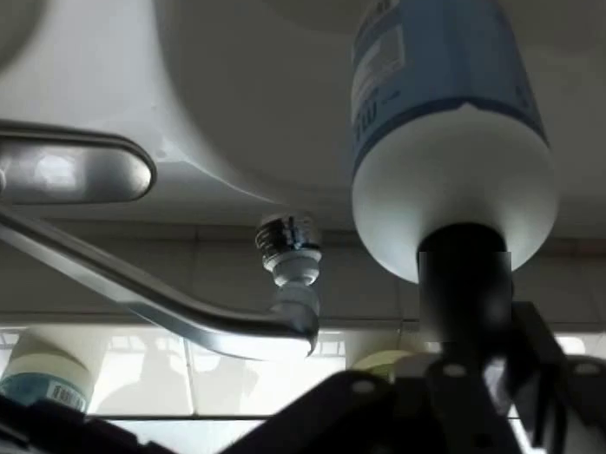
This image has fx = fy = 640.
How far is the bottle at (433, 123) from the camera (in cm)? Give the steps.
Physical size ≈ 5.4 cm
Edges: (352, 135), (537, 109)
Size in pixels = √((537 - 352)² + (135 - 109)²) = 187 px
Depth = focal length × physical size / size in pixels = 640 × 5.4 / 187 = 18.5 cm
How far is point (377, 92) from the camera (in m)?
0.192
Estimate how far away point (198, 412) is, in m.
0.505
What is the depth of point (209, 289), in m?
0.458
